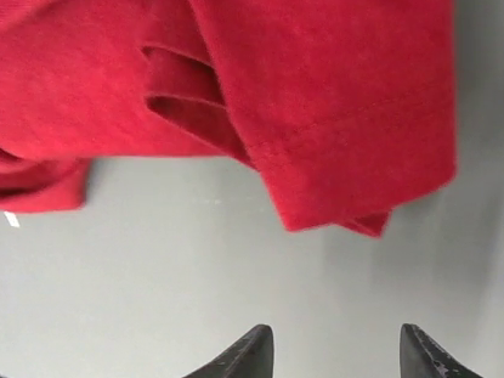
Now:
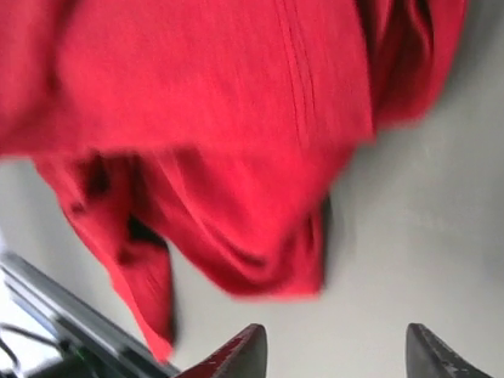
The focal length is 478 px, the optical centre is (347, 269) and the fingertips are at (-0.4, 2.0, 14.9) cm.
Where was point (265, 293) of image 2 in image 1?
[4, 200]
